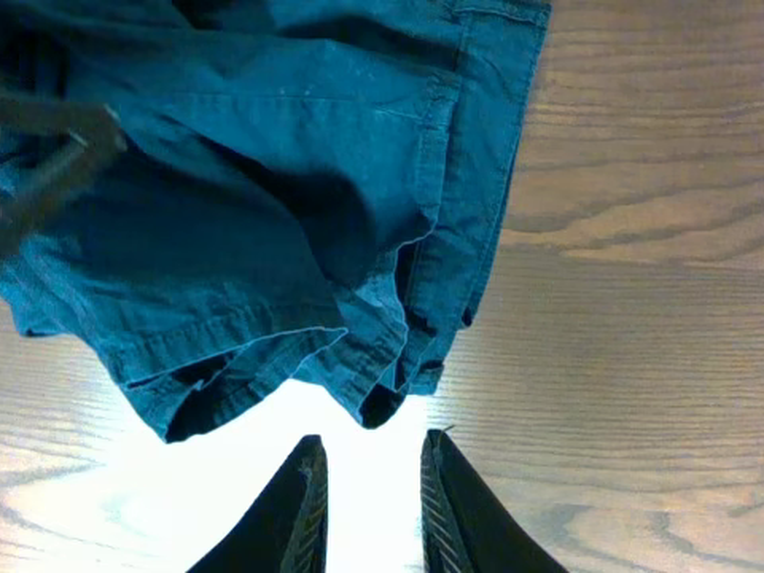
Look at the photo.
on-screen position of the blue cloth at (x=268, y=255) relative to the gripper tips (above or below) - above
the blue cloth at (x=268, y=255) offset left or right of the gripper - left 47 mm
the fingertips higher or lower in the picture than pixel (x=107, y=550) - higher
